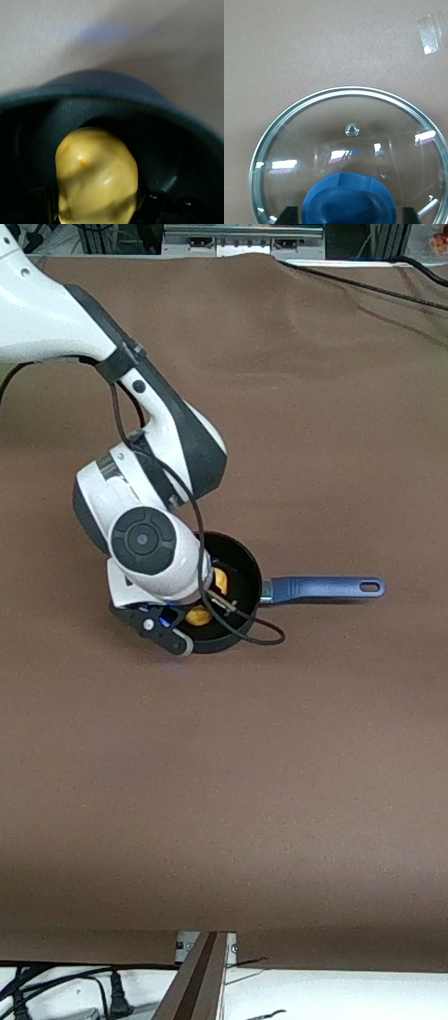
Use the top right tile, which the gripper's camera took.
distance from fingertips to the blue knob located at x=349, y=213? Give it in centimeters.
0.3 centimeters
